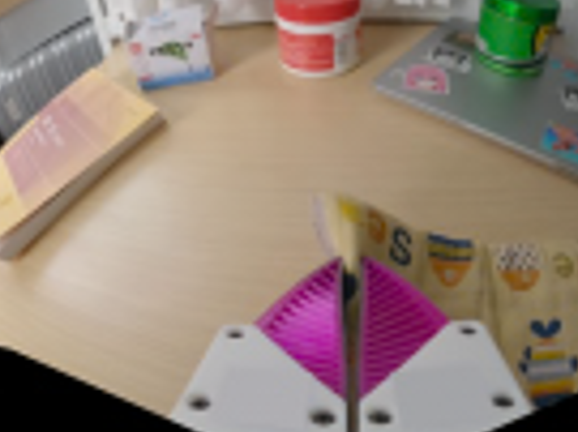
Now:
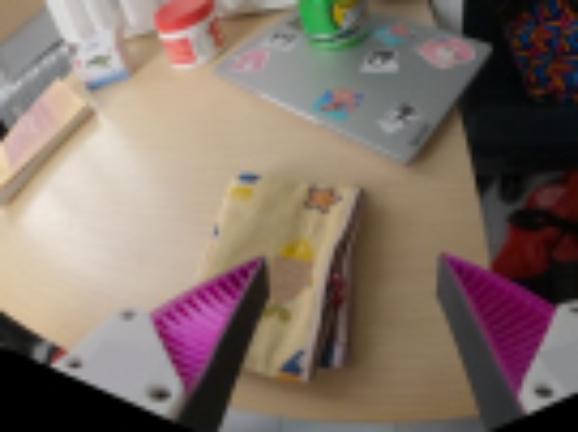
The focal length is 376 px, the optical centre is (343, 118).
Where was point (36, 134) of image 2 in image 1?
[63, 148]
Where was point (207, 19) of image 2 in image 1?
[355, 17]
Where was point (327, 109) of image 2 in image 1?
[558, 148]
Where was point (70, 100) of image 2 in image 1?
[124, 102]
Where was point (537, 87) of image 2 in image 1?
out of view
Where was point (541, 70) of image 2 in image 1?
out of view
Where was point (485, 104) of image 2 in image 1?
out of view
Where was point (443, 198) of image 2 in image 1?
out of view
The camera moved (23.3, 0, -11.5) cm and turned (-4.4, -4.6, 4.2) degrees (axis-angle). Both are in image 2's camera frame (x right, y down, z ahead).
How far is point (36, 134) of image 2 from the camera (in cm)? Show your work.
In image 1: (63, 148)
Lens distortion: too large to triangulate
Depth by eye ≈ 44.5 cm
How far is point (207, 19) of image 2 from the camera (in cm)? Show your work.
In image 1: (355, 17)
Lens distortion: too large to triangulate
Depth by eye ≈ 50.4 cm
